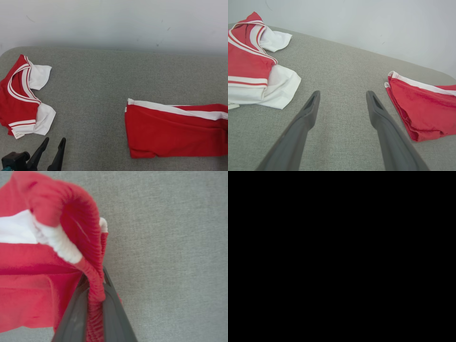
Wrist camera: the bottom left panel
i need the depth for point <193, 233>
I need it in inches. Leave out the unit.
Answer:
5.1
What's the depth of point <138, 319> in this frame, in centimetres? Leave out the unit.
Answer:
13.5
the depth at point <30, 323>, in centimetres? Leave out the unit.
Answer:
12.2
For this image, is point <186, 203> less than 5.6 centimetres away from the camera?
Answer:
no
